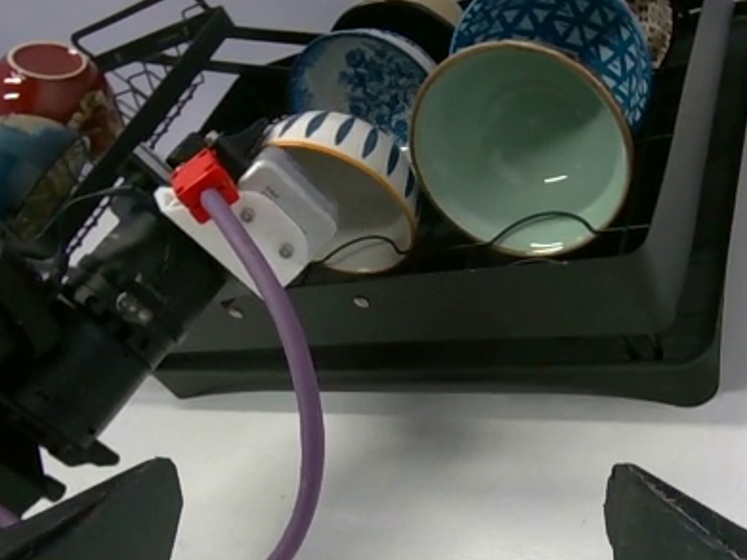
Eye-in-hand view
**Closer to the TCP: the blue floral bowl at (367, 75) or the black rack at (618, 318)?**
The black rack

